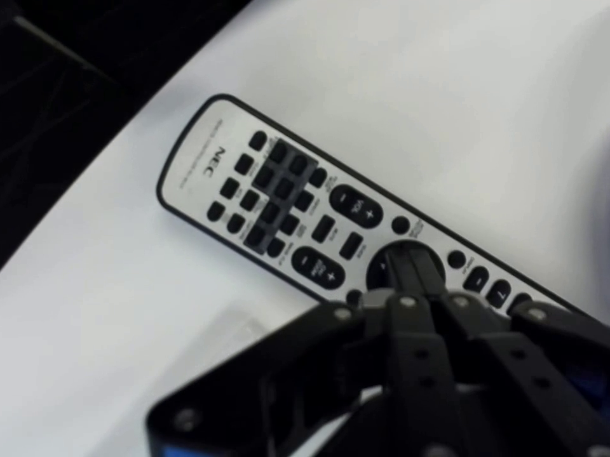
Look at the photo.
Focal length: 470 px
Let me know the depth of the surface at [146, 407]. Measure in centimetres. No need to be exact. 20 centimetres
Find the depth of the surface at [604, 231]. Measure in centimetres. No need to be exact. 19 centimetres
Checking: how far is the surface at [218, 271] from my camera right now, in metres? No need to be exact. 0.20 metres
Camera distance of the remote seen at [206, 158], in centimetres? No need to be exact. 18 centimetres
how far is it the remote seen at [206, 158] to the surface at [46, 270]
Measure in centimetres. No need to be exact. 9 centimetres
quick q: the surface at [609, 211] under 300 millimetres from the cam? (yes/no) yes
